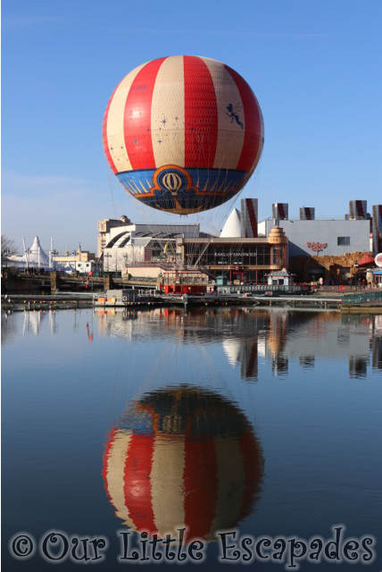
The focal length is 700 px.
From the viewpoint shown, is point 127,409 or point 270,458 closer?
point 270,458

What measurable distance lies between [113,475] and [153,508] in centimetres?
244

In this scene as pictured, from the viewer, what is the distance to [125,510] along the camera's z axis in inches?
713

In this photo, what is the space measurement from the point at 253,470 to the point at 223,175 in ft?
198

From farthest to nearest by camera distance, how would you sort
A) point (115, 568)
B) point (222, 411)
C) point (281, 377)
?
point (281, 377)
point (222, 411)
point (115, 568)

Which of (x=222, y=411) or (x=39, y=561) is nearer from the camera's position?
(x=39, y=561)

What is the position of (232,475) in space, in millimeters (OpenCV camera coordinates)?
(1218, 5567, 20578)

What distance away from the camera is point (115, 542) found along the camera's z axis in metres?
16.4

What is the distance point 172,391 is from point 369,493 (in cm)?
1552

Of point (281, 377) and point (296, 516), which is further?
point (281, 377)

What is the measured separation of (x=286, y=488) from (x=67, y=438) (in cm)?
848

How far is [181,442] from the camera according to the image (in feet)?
79.2

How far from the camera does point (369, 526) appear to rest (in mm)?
16844

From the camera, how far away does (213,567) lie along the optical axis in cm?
1547

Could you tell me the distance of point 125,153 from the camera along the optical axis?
3076 inches

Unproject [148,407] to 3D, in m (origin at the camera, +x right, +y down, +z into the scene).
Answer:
(-1.79, 5.14, 29.56)

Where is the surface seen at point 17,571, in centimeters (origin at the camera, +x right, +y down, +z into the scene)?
(-377, 619, 1521)

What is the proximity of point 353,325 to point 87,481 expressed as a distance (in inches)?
2025

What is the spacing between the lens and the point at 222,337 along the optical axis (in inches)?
2180

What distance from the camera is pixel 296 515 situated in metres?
17.5

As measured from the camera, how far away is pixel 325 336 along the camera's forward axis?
185 ft

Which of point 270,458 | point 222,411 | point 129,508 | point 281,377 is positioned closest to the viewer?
point 129,508

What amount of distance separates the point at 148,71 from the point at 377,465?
203ft
